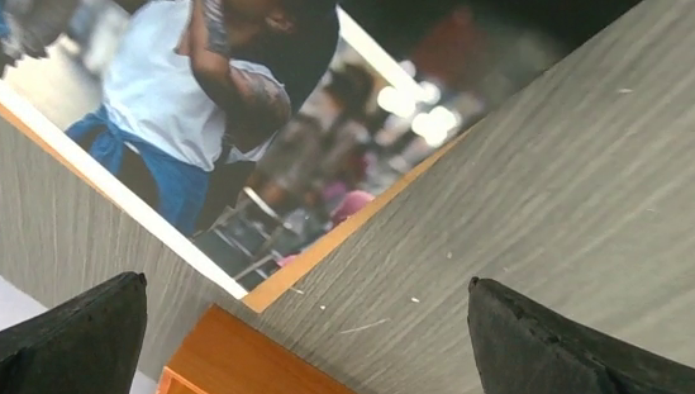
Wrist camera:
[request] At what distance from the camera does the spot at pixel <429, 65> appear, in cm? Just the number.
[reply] 17.1
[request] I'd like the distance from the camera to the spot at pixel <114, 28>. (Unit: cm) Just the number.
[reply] 21.2
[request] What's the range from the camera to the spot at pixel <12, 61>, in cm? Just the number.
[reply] 25.0
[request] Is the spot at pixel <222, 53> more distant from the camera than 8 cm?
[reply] yes
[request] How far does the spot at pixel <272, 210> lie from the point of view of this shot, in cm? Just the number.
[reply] 24.4
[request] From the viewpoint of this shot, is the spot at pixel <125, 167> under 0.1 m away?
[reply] no
